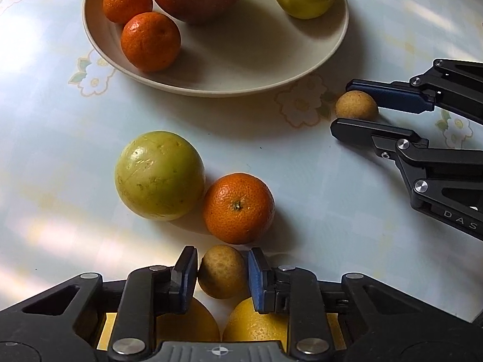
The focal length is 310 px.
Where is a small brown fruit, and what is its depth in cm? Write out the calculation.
Pixel: (222, 272)
Edge pixels: (223, 244), (223, 299)
Span in the image = 299 − 244 = 55 px
True span ≈ 2.6 cm
Distance from the camera = focal length × true span / span in the image = 310 × 2.6 / 55 = 14.7 cm
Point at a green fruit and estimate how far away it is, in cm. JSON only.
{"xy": [160, 175], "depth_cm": 13.2}
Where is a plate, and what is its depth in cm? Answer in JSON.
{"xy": [310, 65], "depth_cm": 17.4}
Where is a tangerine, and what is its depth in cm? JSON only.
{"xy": [238, 208], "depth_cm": 14.0}
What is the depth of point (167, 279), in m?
0.102
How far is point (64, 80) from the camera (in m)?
0.182
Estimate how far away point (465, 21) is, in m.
0.216
